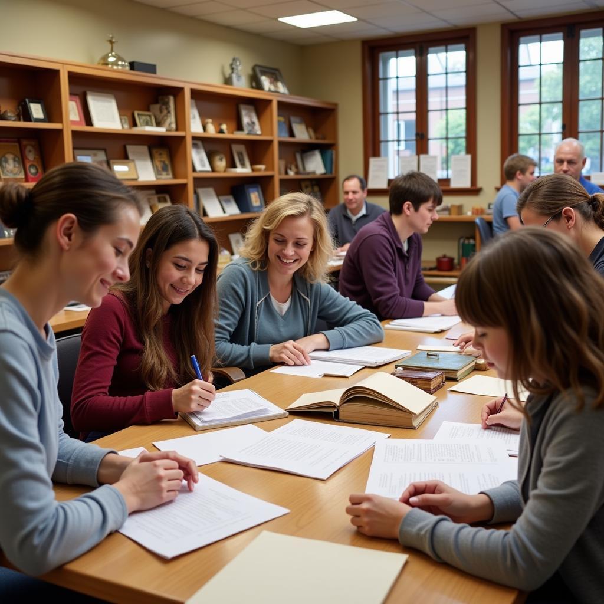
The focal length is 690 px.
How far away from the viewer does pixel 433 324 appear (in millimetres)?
2988

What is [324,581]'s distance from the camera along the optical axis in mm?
1011

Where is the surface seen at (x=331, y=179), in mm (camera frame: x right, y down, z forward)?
(310, -1275, 7219)

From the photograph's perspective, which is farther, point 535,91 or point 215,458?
point 535,91

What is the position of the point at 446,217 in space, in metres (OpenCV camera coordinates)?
(1.36, -0.79, 6.51)

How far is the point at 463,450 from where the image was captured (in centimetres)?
153

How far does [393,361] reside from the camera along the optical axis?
237cm

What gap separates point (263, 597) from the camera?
976 millimetres

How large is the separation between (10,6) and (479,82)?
4.09 metres

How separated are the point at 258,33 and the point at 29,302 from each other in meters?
5.72

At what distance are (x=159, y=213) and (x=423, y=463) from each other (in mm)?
1094

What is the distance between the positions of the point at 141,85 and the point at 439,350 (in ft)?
10.9

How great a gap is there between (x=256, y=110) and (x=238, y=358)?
13.6ft

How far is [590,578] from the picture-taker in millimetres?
1061

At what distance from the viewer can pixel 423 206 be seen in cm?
341

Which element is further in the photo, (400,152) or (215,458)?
(400,152)

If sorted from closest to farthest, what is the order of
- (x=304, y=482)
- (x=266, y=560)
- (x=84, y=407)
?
(x=266, y=560) < (x=304, y=482) < (x=84, y=407)

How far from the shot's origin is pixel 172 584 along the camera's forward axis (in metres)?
1.02

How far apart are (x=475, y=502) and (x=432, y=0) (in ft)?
16.4

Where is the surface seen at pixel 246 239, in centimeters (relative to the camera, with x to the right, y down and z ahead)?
(-21, -24, 269)

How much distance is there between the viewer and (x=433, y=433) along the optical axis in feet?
5.47

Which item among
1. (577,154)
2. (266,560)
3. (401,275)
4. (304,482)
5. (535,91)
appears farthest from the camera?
(535,91)

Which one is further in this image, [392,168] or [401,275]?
[392,168]
